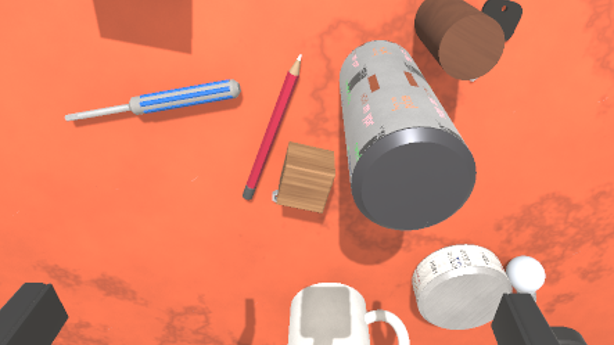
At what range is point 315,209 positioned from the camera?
0.973ft

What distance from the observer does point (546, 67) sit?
26.6 centimetres

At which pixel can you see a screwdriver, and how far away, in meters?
(169, 99), 0.276 meters

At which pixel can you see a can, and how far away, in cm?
[401,142], 15.2 cm

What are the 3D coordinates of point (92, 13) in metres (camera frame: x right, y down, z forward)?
(-0.134, -0.101, 0.260)

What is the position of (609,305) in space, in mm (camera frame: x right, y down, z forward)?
(320, 140, 402)

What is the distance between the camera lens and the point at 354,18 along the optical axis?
0.834 ft

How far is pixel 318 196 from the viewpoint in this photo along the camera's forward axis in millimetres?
289

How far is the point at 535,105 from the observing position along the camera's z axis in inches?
11.11

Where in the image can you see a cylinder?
(459,36)

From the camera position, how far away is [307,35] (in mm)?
261

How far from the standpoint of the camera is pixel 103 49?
0.893ft

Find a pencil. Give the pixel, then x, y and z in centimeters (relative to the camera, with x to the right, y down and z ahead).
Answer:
(272, 129), at (-2.4, -3.2, 29.2)

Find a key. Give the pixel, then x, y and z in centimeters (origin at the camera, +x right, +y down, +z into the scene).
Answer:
[505, 15], at (12.8, -10.1, 24.6)

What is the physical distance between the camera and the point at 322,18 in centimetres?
25.5

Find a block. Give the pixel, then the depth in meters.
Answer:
[307, 178], 0.281 meters
